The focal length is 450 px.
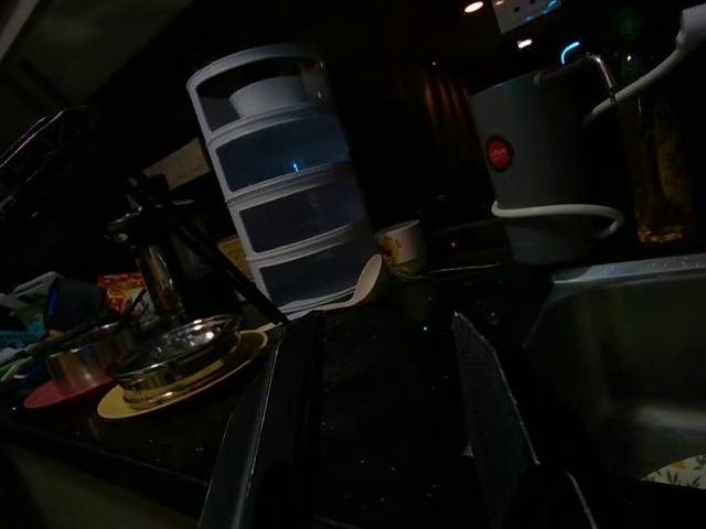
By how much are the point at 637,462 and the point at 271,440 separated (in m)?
0.573

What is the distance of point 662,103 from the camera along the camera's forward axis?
49.6 centimetres

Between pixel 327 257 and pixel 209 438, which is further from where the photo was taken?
pixel 327 257

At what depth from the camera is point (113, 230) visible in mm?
841

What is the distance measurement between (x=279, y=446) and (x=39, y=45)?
1082mm

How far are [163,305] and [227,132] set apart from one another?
42.5 centimetres

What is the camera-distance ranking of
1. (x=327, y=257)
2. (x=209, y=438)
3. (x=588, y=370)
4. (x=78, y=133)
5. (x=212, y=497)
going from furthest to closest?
(x=327, y=257) → (x=588, y=370) → (x=209, y=438) → (x=78, y=133) → (x=212, y=497)

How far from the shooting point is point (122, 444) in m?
0.458

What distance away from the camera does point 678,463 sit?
441 mm

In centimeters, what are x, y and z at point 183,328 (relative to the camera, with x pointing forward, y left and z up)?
(66.4, 24.8, -11.1)

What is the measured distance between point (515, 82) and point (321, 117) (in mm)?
324

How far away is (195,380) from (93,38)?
0.808m

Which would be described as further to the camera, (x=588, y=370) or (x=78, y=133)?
(x=588, y=370)

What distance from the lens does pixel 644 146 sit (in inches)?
19.97

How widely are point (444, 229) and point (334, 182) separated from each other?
0.213 m

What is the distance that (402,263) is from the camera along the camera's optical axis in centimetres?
76.1

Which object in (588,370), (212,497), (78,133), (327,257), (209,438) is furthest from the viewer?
(327,257)

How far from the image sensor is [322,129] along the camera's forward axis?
754 mm

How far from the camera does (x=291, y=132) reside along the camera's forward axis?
0.724 m

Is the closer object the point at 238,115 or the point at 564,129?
the point at 564,129

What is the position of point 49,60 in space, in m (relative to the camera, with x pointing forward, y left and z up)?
(0.953, 0.641, 0.414)

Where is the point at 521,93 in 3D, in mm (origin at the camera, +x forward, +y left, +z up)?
(533, -205, 194)

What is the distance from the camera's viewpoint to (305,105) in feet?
2.377
